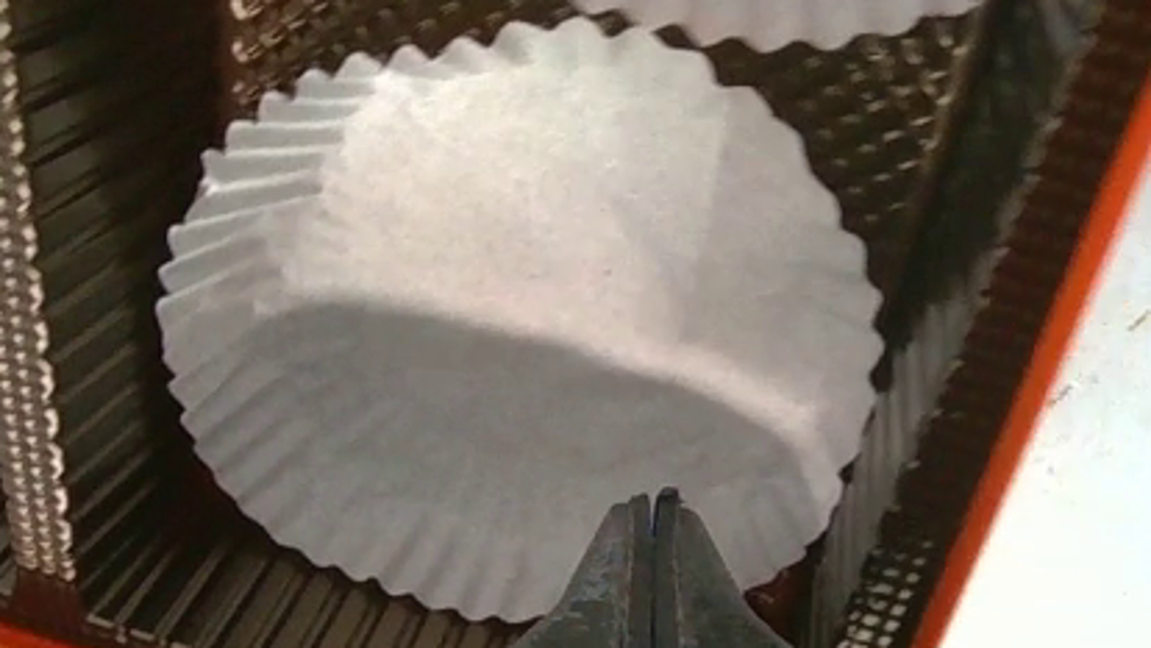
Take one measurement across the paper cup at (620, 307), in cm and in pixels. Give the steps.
True size ≈ 9.5 cm
Endpoints: (174, 375), (864, 270)
Size in pixels = √((864 - 174)² + (375 - 270)²) = 698 px
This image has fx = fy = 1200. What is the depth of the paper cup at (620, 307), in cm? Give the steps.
Depth = focal length × true size / size in pixels = 1200 × 9.5 / 698 = 16.3 cm
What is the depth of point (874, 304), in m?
0.152
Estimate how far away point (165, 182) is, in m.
0.152
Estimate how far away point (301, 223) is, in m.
0.164
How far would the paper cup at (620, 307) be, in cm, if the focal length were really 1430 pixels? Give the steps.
Depth = focal length × true size / size in pixels = 1430 × 9.5 / 698 = 19.5 cm
